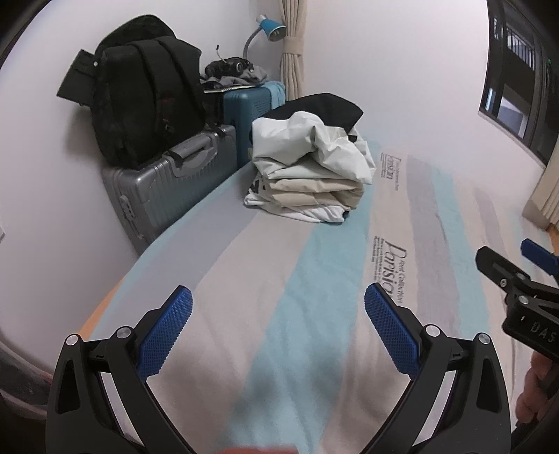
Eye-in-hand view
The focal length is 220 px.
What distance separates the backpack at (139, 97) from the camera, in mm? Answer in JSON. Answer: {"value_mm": 395}
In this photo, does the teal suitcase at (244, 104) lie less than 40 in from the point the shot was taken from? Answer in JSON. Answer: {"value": true}
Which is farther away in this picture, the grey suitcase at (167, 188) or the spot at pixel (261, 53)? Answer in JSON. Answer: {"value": "spot at pixel (261, 53)"}
